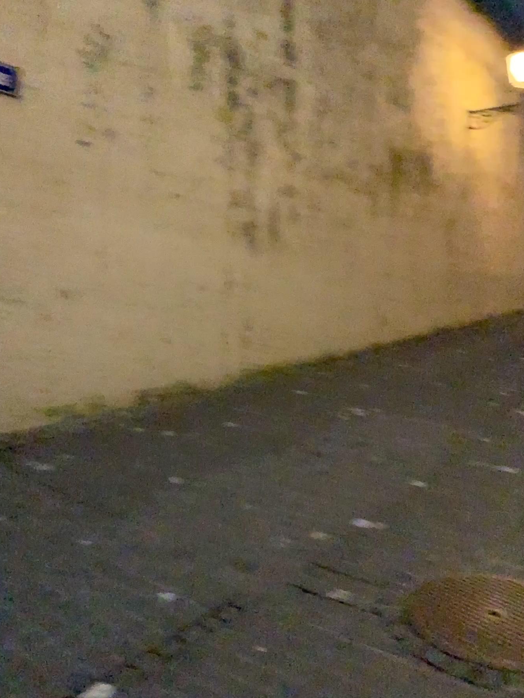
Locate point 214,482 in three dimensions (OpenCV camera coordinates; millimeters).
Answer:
(-301, 851, 4011)

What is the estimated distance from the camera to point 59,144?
468 cm

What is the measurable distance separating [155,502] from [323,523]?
0.98 m

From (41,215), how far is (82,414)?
1.56 m

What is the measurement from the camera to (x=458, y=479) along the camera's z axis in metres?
4.23

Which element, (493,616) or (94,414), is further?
(94,414)

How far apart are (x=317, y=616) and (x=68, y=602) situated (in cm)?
103

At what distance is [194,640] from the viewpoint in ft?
7.85

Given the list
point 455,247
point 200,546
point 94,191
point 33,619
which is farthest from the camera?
point 94,191

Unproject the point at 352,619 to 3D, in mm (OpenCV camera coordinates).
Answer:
(370, 1104, 2561)

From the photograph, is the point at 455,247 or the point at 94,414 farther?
the point at 94,414

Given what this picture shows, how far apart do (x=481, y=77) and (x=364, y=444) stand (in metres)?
2.75

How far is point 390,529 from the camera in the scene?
11.3ft

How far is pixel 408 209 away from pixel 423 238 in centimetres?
31

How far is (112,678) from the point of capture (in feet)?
7.00

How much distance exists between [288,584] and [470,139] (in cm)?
298

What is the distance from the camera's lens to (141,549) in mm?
3099

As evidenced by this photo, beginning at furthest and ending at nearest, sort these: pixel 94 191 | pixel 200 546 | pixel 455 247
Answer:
pixel 94 191
pixel 455 247
pixel 200 546

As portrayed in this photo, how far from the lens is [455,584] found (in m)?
2.87

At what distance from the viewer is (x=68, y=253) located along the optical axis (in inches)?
188

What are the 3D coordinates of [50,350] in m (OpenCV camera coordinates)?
(-1.60, 0.01, 4.74)

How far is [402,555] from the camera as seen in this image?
10.3ft

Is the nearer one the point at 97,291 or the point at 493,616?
the point at 493,616
